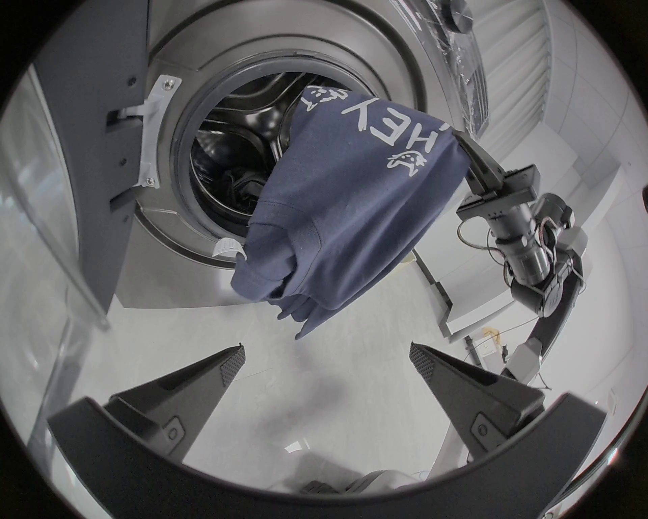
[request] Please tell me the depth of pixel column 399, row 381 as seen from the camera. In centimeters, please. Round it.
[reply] Maybe 77 cm.
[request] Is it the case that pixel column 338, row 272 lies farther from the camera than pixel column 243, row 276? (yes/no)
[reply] Yes
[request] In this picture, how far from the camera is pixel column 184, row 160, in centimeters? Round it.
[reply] I'd estimate 15 cm.
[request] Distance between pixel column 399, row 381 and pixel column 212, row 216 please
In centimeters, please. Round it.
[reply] Around 107 cm, point to point.
